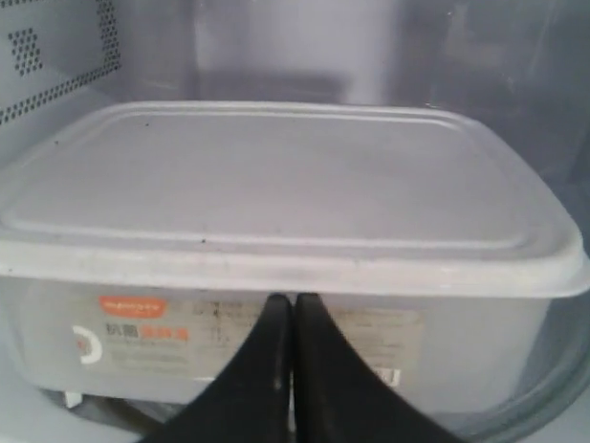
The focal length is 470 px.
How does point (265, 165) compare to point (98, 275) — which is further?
point (265, 165)

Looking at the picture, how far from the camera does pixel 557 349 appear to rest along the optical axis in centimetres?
20.1

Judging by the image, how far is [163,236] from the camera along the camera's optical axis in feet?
0.44

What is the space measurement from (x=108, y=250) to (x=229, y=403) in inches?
2.86

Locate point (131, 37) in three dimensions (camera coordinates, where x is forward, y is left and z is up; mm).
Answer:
(314, 110, 123)

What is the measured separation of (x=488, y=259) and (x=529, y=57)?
27.6 centimetres

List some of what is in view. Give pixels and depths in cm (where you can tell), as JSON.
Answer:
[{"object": "glass turntable", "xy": [557, 373]}, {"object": "container", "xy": [277, 193], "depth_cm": 16.0}]

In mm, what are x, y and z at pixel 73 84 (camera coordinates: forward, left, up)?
(265, 125, 77)

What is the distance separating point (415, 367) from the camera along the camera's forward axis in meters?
0.14

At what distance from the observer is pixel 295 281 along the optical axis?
125 millimetres

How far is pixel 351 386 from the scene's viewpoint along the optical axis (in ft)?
0.25

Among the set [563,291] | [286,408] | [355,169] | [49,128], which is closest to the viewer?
[286,408]

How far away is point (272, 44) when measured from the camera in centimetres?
35.4

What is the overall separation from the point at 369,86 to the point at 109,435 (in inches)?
11.48

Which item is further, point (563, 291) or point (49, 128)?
point (49, 128)

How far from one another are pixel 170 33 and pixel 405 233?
0.892ft

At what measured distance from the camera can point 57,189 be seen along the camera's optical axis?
160 millimetres

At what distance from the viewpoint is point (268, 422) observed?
0.07 m
